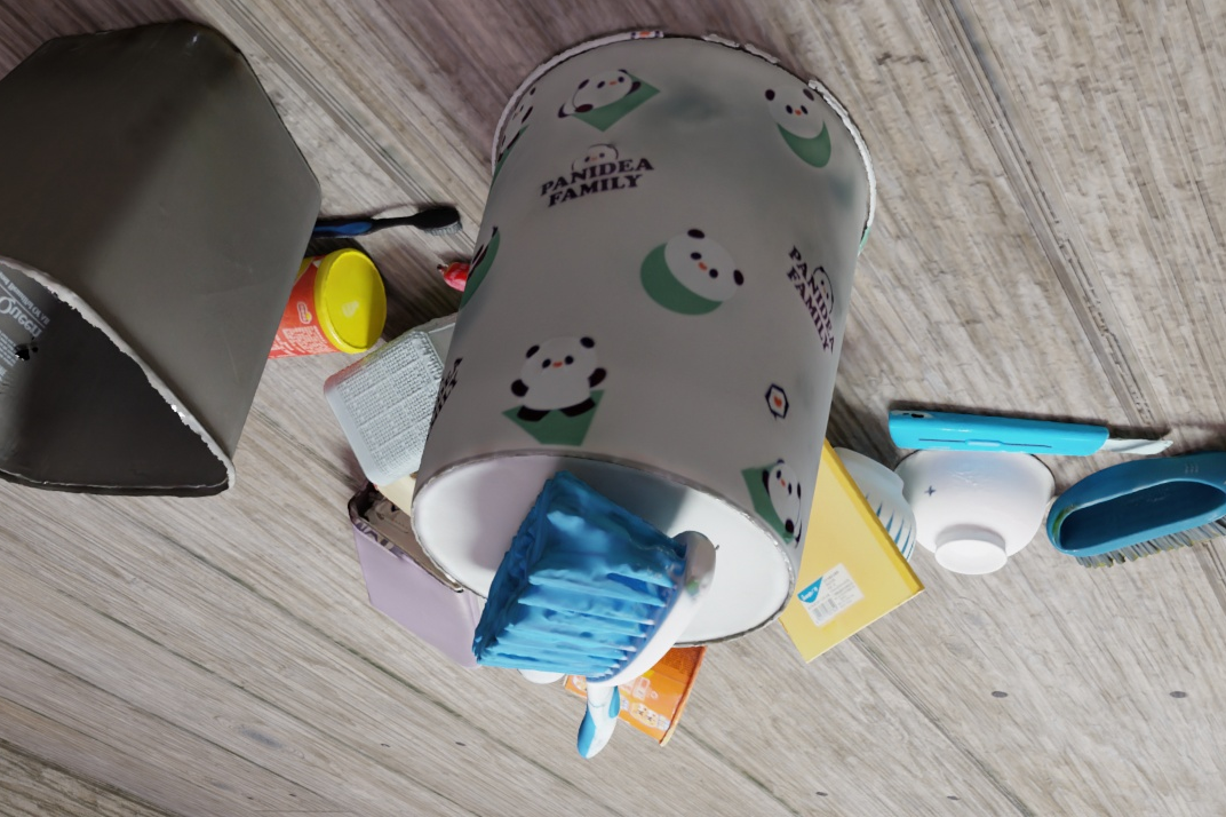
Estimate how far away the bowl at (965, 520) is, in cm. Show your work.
Edge pixels: (904, 488), (1055, 488)
True size ≈ 11.3 cm
Size in the image = 1055 − 904 = 151 px
Focal length ≈ 1050 px
Depth = focal length × true size ÷ size in the image = 1050 × 11.3 ÷ 151 = 78.6 cm
